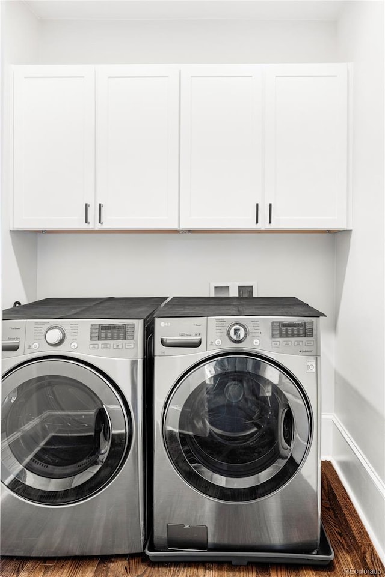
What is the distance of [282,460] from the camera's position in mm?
1661

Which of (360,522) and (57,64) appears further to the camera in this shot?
(57,64)

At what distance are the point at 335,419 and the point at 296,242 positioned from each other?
111 cm

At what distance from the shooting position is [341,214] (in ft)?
6.95

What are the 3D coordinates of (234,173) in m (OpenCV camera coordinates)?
(0.22, -0.60, 2.13)

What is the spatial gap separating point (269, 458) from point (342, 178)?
1420mm

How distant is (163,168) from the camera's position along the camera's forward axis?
2.13 m

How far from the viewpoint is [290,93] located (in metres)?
2.11

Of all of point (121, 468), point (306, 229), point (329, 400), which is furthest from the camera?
point (329, 400)

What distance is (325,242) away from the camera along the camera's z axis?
249 cm

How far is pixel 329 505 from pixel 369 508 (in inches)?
9.0

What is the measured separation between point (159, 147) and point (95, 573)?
195 centimetres

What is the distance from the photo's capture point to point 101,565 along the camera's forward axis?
1644 mm

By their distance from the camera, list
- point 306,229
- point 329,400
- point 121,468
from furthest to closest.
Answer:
1. point 329,400
2. point 306,229
3. point 121,468

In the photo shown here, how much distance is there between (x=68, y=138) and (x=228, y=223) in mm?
958

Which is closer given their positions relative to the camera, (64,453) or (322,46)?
(64,453)

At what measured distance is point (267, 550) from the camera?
166 cm

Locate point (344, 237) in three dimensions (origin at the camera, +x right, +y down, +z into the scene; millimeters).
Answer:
(853, -286, 2273)

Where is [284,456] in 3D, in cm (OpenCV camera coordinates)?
(38, 69, 166)

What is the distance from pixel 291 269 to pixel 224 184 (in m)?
0.71

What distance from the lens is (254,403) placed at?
5.49ft

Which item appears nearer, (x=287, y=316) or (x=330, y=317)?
(x=287, y=316)

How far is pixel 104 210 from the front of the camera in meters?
2.16
